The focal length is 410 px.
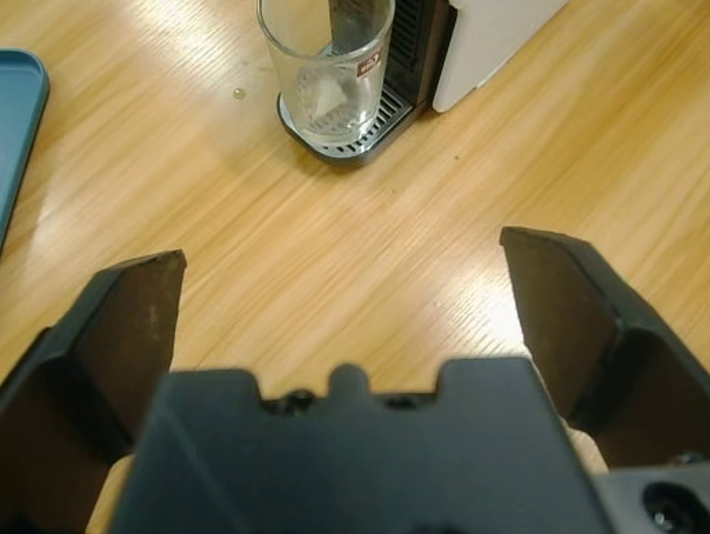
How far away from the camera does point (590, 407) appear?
0.281ft

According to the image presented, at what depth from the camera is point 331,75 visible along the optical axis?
0.23 metres

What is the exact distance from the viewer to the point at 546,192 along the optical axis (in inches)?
12.36

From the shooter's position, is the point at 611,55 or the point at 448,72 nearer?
the point at 448,72

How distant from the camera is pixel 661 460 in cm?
7.1

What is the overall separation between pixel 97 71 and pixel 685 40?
1.618 feet

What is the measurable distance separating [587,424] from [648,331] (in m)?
0.03

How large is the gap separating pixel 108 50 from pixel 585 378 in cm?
41.3

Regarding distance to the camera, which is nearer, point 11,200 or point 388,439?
point 388,439

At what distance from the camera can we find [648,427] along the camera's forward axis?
0.245ft

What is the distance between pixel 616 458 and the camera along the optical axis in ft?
0.27

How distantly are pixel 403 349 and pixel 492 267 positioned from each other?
0.289 ft

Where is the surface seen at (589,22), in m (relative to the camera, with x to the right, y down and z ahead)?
(0.198, -0.206, 0.359)

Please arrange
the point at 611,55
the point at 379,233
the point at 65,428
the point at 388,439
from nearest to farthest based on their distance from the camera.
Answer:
the point at 388,439 < the point at 65,428 < the point at 379,233 < the point at 611,55

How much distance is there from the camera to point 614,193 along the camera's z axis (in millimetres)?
315

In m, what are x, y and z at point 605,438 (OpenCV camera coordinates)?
(0.052, 0.036, 0.086)

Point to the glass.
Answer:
[328,55]

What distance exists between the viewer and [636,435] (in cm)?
7.8
